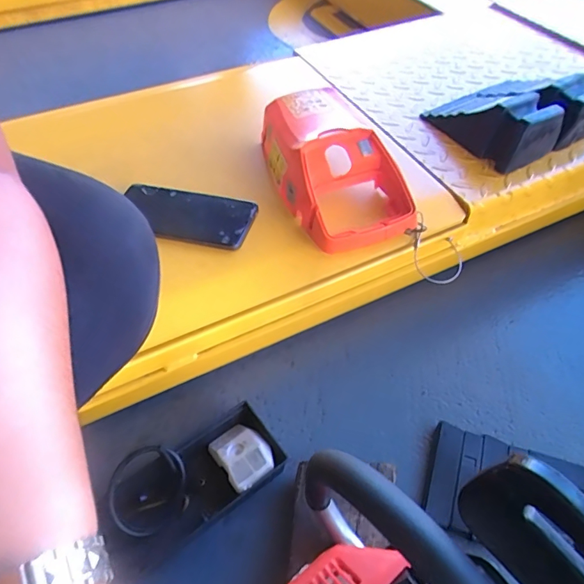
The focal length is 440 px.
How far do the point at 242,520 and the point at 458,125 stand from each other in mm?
572

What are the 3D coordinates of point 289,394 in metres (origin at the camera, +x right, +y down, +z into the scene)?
(-0.003, 0.139, 0.585)

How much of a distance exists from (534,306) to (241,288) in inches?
17.93

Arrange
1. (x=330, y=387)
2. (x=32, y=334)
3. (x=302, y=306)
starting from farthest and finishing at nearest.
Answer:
(x=330, y=387)
(x=302, y=306)
(x=32, y=334)

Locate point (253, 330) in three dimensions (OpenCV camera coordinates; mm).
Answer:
(-42, 43, 485)

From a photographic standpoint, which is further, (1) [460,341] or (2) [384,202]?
(1) [460,341]

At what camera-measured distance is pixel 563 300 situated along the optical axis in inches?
25.50

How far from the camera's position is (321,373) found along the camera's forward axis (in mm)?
602

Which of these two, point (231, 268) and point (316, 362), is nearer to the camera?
point (231, 268)

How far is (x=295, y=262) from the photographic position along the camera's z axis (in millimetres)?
495

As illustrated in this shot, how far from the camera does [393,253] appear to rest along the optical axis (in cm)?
50.3

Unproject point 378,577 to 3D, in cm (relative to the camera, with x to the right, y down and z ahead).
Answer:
(6.3, 20.7, 30.4)

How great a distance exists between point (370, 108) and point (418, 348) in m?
0.373

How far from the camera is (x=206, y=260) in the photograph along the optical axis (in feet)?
1.622

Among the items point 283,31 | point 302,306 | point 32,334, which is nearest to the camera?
point 32,334

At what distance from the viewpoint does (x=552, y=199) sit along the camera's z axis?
0.570 meters

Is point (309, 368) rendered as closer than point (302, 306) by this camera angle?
No

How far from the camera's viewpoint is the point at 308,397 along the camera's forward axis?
22.80 inches

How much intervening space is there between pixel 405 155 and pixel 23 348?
0.508 metres

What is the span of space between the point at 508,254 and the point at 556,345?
18.0cm

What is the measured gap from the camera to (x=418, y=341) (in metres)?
0.615

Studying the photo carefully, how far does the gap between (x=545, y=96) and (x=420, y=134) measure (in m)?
0.161

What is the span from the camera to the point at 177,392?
0.596 metres
